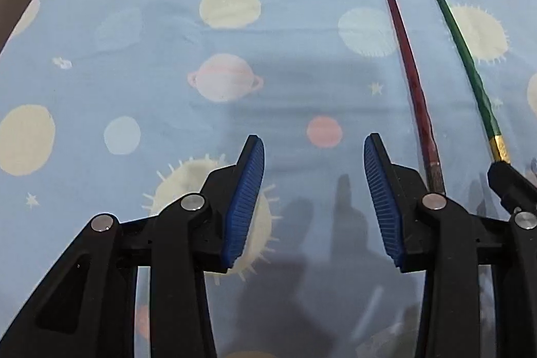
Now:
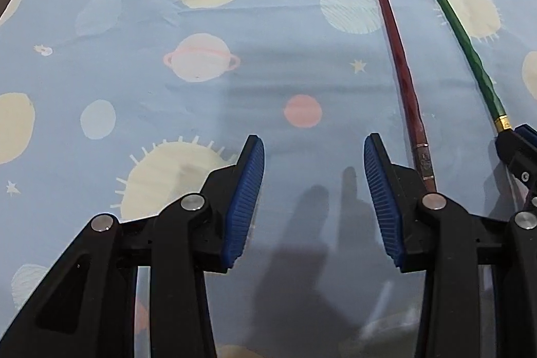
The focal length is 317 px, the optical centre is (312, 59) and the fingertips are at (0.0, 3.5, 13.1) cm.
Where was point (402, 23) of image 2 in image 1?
[416, 47]
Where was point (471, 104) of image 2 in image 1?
[479, 124]
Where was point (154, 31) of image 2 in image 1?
[175, 49]
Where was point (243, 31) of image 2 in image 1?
[265, 52]
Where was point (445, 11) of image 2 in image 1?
[453, 33]
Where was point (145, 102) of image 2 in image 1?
[169, 119]
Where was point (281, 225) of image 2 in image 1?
[296, 237]
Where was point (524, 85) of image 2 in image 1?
[529, 106]
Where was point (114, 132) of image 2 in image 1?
[139, 149]
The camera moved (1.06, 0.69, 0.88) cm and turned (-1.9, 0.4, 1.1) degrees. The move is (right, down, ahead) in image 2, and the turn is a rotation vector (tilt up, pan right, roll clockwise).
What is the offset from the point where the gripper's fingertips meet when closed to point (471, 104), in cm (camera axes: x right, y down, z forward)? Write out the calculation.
In image 1: (479, 124)
Lens distortion: too large to triangulate
Depth ≈ 17.8 cm
Right of the camera ≈ 9.9 cm
Down from the camera ≈ 2.8 cm
Offset = (right, down, depth) - fingertips = (9.9, 2.8, 17.8) - (0.0, 3.5, 13.1) = (9.9, -0.7, 4.7) cm
Would closing now pinch that exact spot? no
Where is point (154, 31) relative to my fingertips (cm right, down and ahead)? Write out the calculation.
In image 1: (175, 49)
Lens distortion: too large to triangulate
Depth ≈ 18.6 cm
Right of the camera ≈ -10.2 cm
Down from the camera ≈ -1.8 cm
Offset = (right, down, depth) - fingertips = (-10.2, -1.8, 18.6) - (0.0, 3.5, 13.1) = (-10.2, -5.3, 5.5) cm
Would closing now pinch that exact spot? no
